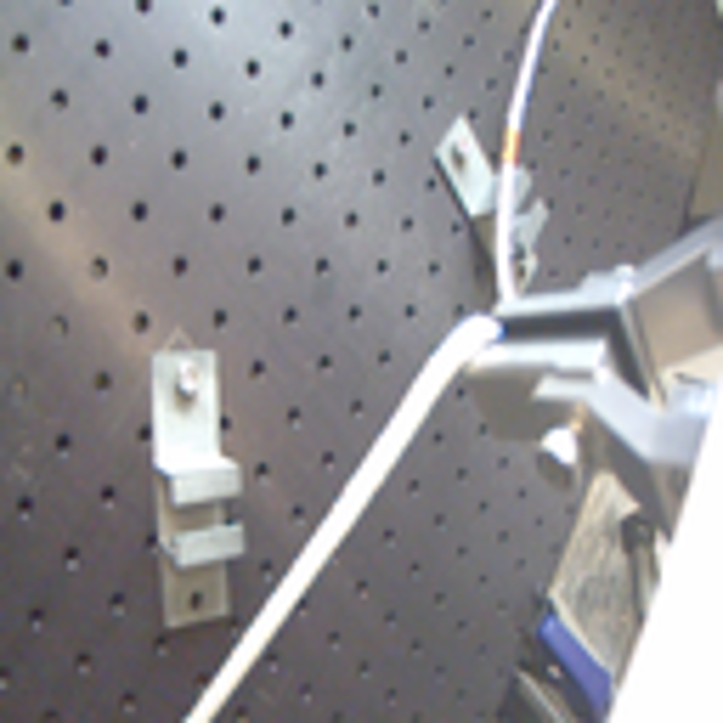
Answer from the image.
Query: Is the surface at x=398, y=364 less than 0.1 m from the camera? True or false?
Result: False.
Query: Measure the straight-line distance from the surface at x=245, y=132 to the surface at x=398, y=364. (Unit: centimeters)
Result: 11.6 cm.
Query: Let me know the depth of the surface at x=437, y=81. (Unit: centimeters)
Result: 31.8 cm.
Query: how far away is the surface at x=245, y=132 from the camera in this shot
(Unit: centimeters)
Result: 25.5 cm.
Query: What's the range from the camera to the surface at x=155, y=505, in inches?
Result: 9.2 in.
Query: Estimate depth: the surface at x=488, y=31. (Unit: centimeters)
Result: 34.1 cm.
